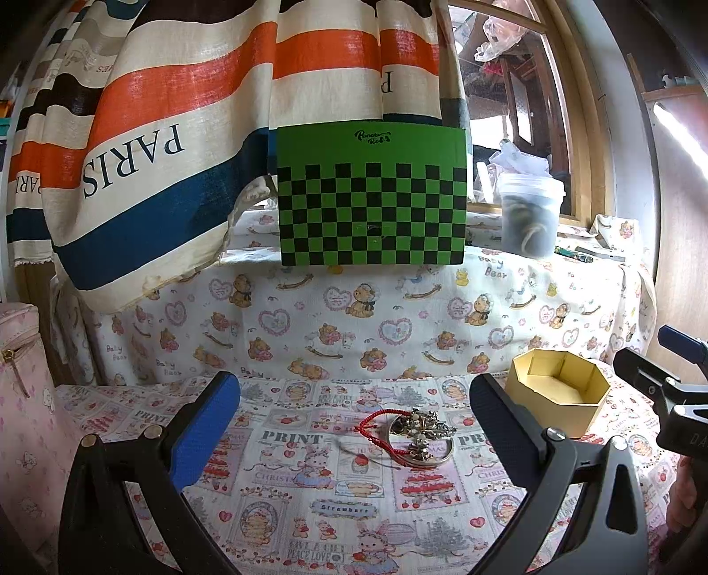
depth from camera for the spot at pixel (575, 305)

27.1 cm

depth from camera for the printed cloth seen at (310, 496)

15.2 cm

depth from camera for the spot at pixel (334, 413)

24.6 cm

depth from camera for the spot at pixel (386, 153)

21.0 cm

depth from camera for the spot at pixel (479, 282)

27.0 cm

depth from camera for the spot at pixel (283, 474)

17.1 cm

